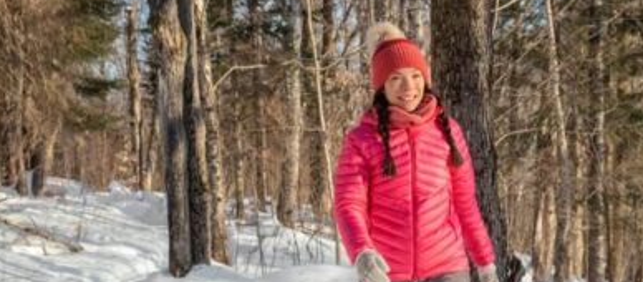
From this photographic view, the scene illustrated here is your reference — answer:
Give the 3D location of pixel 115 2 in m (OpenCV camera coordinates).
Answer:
(-5.31, -3.55, 18.75)

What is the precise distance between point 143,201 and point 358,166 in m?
13.5

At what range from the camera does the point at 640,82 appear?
15.1m

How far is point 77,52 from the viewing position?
16.2 meters

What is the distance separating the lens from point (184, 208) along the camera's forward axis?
7.72 meters

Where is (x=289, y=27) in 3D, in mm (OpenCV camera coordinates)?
(-733, -2525, 16489)

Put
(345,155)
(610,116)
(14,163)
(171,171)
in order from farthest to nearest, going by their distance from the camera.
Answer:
(14,163), (610,116), (171,171), (345,155)

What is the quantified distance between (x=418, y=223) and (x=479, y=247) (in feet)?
1.15

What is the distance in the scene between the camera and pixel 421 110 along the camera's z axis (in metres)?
3.07

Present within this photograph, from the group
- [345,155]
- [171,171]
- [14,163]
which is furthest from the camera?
[14,163]

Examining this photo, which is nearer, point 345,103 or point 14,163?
point 345,103

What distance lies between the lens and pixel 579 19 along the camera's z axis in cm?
1340

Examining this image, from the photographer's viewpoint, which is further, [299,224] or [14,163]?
[14,163]

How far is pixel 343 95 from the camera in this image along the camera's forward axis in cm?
1181

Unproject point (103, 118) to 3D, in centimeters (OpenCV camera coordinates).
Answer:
(-560, -57, 1860)

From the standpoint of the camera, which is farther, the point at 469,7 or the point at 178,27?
the point at 178,27

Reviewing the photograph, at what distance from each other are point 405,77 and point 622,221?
12.9 meters

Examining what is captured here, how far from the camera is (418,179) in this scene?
301 cm

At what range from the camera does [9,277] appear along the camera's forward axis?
7540mm

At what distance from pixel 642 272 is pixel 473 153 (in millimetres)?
7872

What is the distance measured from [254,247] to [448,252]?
26.4ft

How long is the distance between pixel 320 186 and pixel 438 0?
10459mm

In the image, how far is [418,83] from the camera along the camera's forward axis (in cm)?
307
